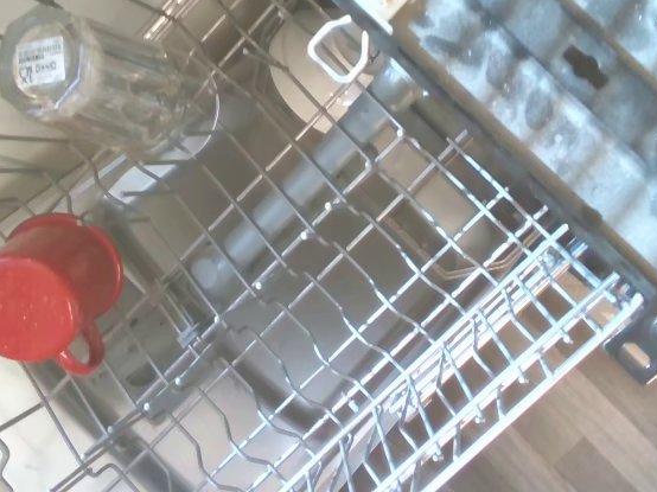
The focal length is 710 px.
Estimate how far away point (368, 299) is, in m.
0.55
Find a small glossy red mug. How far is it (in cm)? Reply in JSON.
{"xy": [38, 293], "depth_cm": 48.6}
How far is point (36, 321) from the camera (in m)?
0.49
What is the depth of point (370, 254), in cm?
54.5
